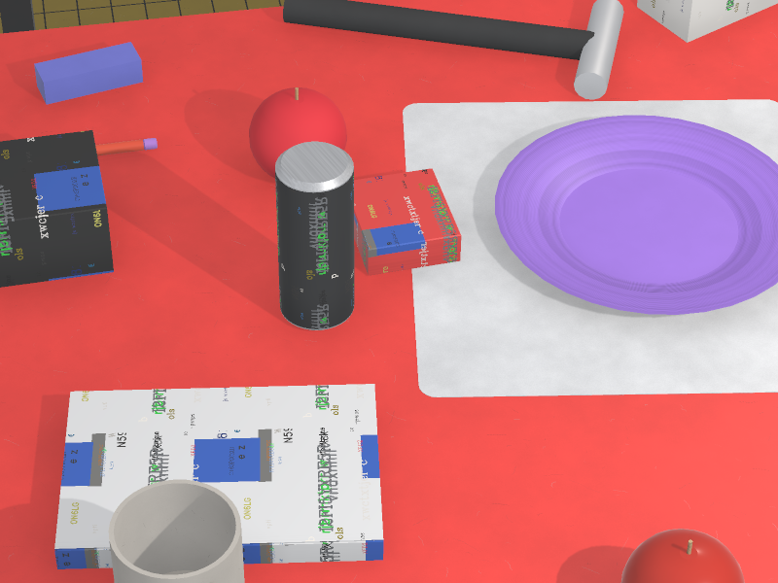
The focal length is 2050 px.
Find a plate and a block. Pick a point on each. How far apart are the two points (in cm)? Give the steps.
Plate: pixel (644, 214), depth ≈ 154.4 cm
Block: pixel (88, 73), depth ≈ 164.4 cm
Offset across the image ≈ 44.8 cm
Depth offset = 164.4 − 154.4 = 10.0 cm
Total distance = √(offset across the image² + depth offset²) = √(44.8² + 10.0²) = 45.9 cm
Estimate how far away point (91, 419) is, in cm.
135.9
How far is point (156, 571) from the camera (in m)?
1.27
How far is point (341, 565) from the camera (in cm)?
129.1
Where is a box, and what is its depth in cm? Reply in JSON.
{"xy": [404, 222], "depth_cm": 150.0}
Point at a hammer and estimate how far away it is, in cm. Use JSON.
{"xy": [479, 32], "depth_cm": 169.2}
